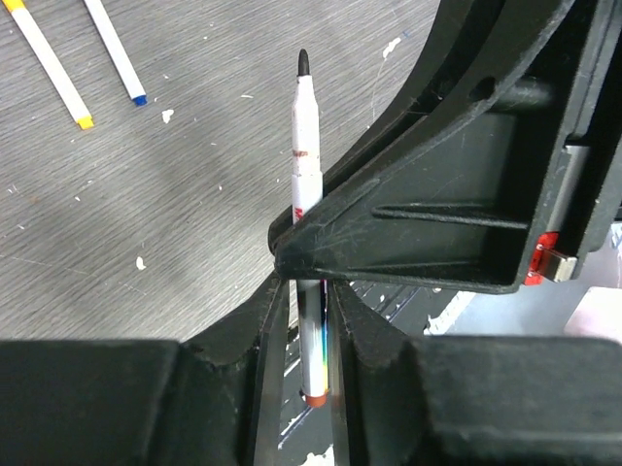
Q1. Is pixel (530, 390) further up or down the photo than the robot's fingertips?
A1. In the photo, pixel (530, 390) appears further down.

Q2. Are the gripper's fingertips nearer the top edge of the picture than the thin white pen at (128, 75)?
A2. No.

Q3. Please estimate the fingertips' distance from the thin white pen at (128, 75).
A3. 199 mm, roughly.

